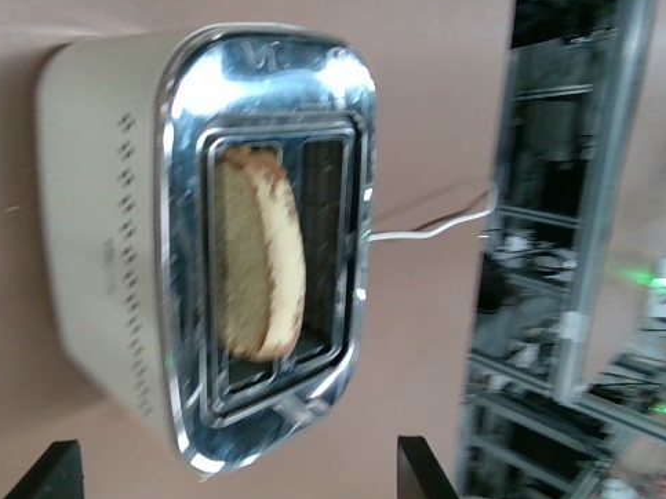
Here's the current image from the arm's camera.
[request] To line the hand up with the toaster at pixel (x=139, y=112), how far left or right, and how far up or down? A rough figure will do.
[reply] Go 51 millimetres to the left and 114 millimetres up.
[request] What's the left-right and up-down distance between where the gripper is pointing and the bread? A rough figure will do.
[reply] 4 millimetres to the right and 54 millimetres up, roughly.
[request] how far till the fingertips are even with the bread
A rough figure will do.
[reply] Close to 85 millimetres.
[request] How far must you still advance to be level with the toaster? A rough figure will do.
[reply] Roughly 95 millimetres.
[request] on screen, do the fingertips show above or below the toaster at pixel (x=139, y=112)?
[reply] The fingertips appear below the toaster at pixel (x=139, y=112) in the photo.
